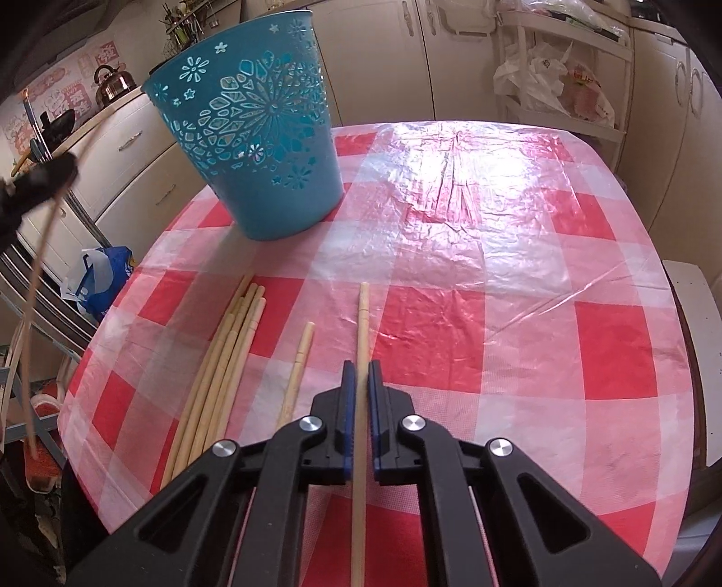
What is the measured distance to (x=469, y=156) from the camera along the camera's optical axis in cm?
22.6

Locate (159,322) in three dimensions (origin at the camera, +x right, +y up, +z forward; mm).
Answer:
(-169, -17, 186)

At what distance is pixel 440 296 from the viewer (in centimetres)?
14.9

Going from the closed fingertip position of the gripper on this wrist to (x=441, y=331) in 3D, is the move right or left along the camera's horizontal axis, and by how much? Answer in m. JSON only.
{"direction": "right", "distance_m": 0.039}

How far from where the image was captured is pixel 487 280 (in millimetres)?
147

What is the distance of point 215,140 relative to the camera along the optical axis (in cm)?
12.9

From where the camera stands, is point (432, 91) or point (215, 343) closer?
point (215, 343)

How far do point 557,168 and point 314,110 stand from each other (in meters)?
0.220

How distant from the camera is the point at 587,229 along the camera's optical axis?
148 millimetres

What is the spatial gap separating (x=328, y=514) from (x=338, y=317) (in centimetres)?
10.4

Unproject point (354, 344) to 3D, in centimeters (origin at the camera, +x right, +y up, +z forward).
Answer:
(-0.5, -2.2, 14.3)

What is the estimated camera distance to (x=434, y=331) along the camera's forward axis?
13.7 centimetres

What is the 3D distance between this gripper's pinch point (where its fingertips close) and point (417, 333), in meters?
0.035

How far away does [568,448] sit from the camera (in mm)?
84

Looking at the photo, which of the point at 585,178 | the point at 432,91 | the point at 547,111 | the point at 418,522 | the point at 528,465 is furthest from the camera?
the point at 432,91

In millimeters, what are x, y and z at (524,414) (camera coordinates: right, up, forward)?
(72, -50, 101)

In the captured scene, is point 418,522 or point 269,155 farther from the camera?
point 269,155

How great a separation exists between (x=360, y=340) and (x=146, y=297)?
22.1cm

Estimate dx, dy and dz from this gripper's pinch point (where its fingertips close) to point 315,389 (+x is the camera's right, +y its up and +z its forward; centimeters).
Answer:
(-2.5, -0.7, 0.3)

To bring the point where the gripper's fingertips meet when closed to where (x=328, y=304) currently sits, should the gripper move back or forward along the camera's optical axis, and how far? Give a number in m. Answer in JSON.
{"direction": "forward", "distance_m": 0.033}

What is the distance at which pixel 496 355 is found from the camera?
0.122 metres

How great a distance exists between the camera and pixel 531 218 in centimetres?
16.6

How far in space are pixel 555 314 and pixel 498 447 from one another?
0.313 feet

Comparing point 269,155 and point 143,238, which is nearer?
point 269,155

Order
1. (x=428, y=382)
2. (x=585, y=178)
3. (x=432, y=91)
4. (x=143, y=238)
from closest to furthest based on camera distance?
(x=428, y=382)
(x=585, y=178)
(x=432, y=91)
(x=143, y=238)

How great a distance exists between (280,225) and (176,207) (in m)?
1.273

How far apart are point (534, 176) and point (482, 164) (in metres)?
0.050
